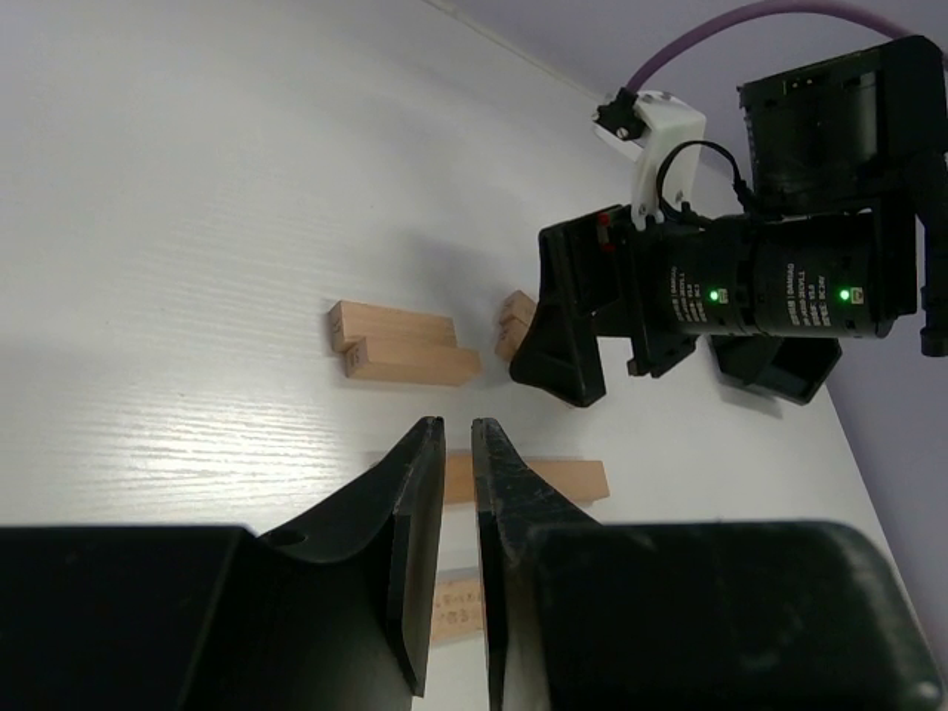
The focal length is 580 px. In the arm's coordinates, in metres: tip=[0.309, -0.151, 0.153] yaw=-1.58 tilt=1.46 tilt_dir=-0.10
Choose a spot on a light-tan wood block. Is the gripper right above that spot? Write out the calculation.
Light-tan wood block: at (459, 608)
Going straight down, the gripper lands at: (261, 541)
Gap right in the picture ≈ 0.098 m
Gap up in the picture ≈ -0.020 m
Picture right, in the arm's axes = (cos(yaw), sin(yaw)) = (cos(-1.58), sin(-1.58)) = (-0.009, -1.000)
Picture up, in the arm's axes = (-sin(yaw), cos(yaw)) = (1.000, -0.009)
Move = gap right × picture right + gap up × picture up = 0.098 × (-0.009, -1.000) + (-0.020) × (1.000, -0.009) = (-0.021, -0.098) m
Goal = tip + move = (0.309, -0.151) + (-0.021, -0.098) = (0.288, -0.249) m
Distance to move = √((-0.021)² + (-0.098)²) = 0.100 m
Lined up (within 0.02 m)? 0.100 ≥ 0.02, so no
